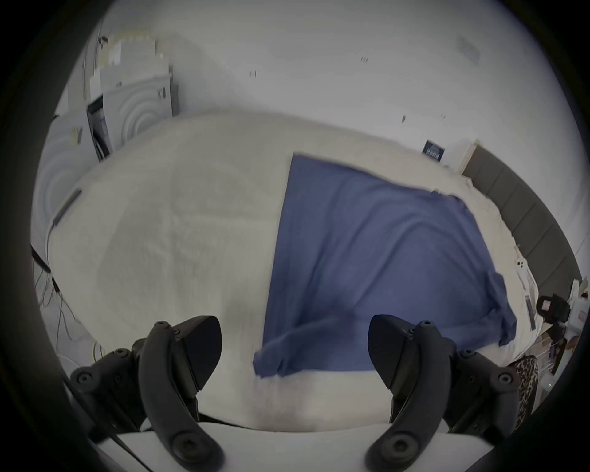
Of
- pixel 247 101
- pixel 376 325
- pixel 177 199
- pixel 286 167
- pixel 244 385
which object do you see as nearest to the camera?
pixel 376 325

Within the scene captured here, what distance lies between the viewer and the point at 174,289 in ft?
0.582

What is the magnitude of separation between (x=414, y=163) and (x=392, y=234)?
0.598 m

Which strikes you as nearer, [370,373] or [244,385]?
[244,385]

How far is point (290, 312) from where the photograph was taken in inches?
7.37

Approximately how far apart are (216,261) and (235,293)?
5.3 cm

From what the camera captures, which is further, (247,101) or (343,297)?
(247,101)

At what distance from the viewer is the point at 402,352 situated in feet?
0.192

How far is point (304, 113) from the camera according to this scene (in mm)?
911

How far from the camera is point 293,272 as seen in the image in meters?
0.220

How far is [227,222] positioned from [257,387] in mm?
225

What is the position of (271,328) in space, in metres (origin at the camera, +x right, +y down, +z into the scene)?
(-0.026, 0.100, 0.171)

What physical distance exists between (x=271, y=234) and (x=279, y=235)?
0.039 ft

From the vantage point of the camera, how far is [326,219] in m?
0.292

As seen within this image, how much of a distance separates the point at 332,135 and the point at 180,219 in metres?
0.670

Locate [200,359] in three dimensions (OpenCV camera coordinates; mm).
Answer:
(-47, 60, 63)

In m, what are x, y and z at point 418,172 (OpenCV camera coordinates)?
(0.497, -0.257, 0.559)

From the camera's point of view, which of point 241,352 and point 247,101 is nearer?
point 241,352

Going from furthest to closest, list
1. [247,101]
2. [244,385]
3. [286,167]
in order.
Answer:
[247,101], [286,167], [244,385]

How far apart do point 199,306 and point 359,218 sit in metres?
0.289

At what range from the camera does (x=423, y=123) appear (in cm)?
77.1

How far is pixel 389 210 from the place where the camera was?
33.9cm

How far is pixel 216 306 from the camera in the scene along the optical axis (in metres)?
0.176
